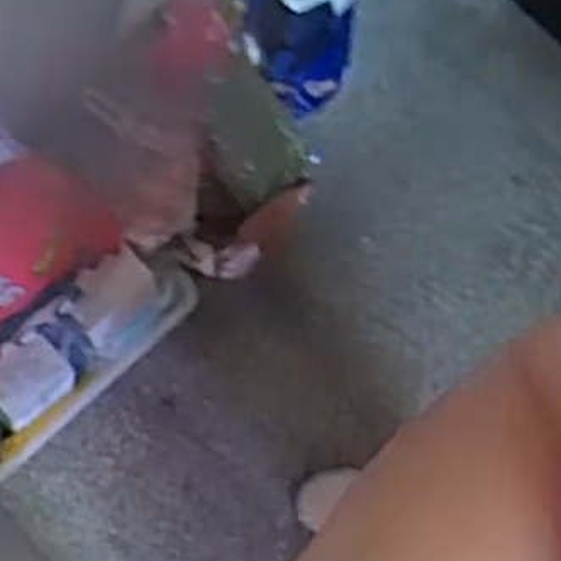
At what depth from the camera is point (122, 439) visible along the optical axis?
60.02 inches

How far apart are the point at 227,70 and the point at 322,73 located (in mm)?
145

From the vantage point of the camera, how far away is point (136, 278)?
1.352 metres

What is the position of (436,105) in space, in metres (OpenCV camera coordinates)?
(0.241, -0.270, 1.625)

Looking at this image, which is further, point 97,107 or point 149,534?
point 149,534

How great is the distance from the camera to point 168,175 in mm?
1279

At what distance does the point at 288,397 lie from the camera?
1.569m

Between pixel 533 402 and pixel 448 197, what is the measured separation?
4.117 ft

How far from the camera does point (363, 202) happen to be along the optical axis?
1.589 meters

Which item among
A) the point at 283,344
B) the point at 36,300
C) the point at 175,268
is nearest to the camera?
the point at 36,300

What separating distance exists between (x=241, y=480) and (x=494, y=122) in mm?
660

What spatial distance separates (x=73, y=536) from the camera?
147.2 cm

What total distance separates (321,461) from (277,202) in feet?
1.278

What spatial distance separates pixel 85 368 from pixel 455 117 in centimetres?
67.9

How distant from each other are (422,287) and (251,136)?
364 millimetres

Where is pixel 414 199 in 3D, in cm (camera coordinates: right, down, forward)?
(20.2, -12.4, 160.1)

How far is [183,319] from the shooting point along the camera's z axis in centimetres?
153.9

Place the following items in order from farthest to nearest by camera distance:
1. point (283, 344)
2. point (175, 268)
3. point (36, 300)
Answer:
point (283, 344)
point (175, 268)
point (36, 300)

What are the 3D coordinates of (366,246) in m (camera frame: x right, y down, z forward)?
(0.130, -0.052, 1.599)

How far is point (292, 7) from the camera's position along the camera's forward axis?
1402 millimetres

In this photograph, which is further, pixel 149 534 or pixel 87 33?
pixel 149 534

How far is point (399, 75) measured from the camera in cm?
160.4

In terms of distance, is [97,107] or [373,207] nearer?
[97,107]
